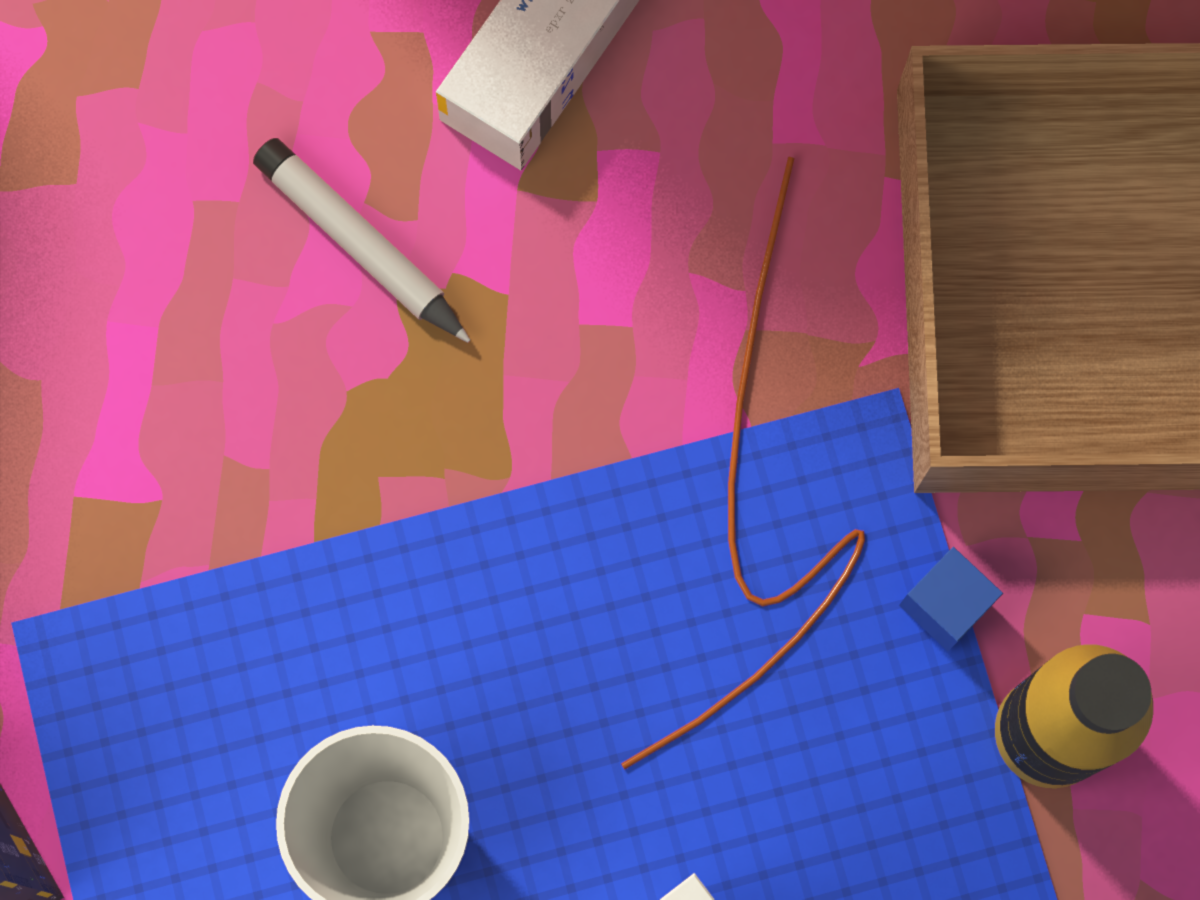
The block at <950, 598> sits 1100 mm from the camera.
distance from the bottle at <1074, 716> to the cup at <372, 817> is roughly 308 mm
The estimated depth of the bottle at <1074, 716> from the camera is 1002 mm.
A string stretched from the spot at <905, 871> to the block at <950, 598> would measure 121 mm.
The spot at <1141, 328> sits 1156 mm from the camera.
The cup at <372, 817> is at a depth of 1101 mm.
